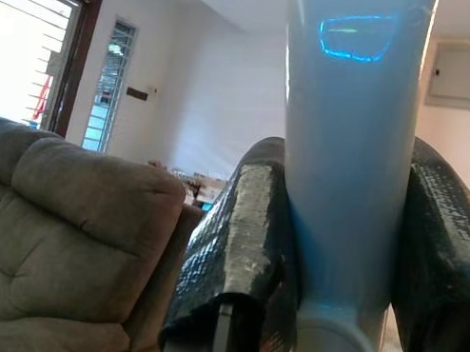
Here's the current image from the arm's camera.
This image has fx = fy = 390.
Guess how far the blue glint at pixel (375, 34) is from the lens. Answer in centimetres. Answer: ~6 centimetres.
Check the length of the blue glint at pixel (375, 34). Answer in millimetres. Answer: ~12 millimetres.
